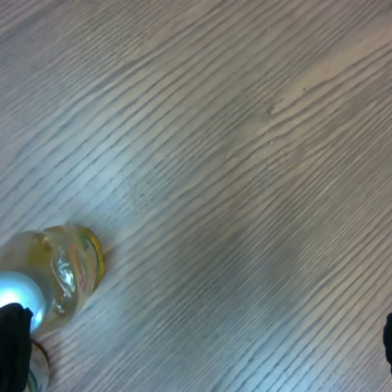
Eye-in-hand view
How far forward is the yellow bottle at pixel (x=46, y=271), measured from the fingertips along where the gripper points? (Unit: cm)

7.6 cm

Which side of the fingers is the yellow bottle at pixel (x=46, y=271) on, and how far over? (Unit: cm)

left by 8.8 cm

